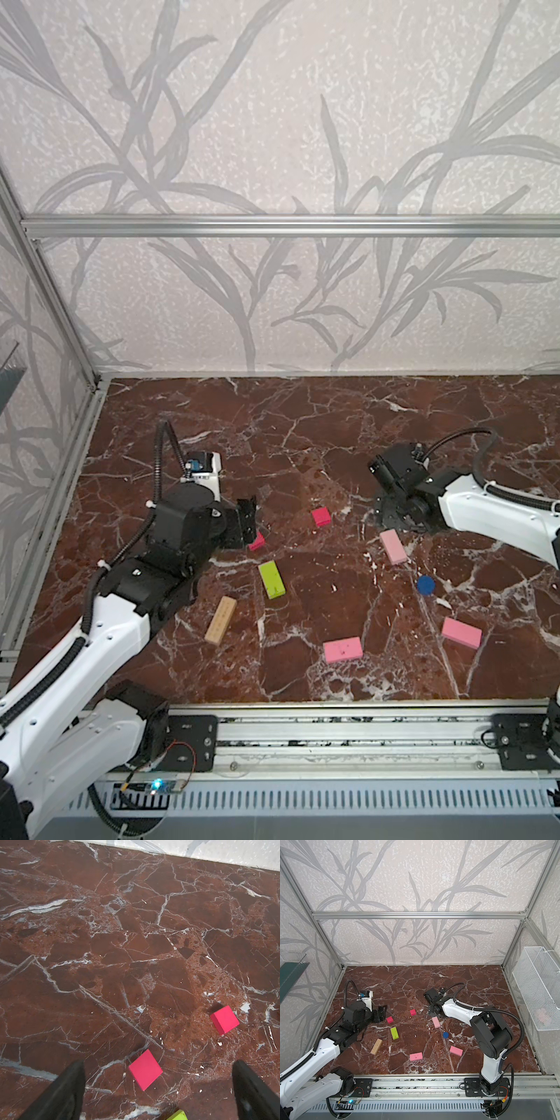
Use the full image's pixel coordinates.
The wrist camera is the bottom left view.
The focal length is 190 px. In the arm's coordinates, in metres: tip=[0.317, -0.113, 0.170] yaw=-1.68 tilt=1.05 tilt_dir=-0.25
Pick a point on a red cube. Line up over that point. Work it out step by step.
Red cube: pixel (145, 1069)
Going straight down, the gripper lands at: (127, 1087)
Offset right in the image: about 0.018 m
Offset up in the image: about 0.016 m
Image right, in the arm's axes = (cos(yaw), sin(yaw)) = (cos(-1.68), sin(-1.68)) = (-0.109, -0.994)
Image up, in the arm's axes = (-sin(yaw), cos(yaw)) = (0.994, -0.109)
Move = offset right * image right + offset up * image up = 0.018 * (-0.109, -0.994) + 0.016 * (0.994, -0.109) = (0.014, -0.020) m
Target = tip + move = (0.317, -0.113) + (0.014, -0.020) = (0.331, -0.133) m
Distance to move = sqrt(0.014^2 + (-0.020)^2) = 0.024 m
Lined up before moving (within 0.02 m)? 0.024 >= 0.02, so no
